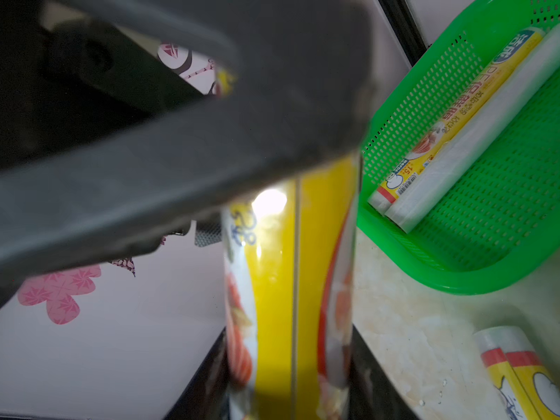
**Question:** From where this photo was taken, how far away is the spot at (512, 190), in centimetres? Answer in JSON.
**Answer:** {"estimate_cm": 26.6}

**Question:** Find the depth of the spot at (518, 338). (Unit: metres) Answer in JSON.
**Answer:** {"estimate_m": 0.195}

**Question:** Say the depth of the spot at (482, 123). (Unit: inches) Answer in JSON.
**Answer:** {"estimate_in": 11.5}

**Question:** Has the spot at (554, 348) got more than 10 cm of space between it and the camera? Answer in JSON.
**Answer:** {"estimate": true}

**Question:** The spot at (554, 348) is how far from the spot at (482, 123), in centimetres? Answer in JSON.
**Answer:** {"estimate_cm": 23.5}

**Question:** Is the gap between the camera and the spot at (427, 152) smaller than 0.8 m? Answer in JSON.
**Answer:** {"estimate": true}

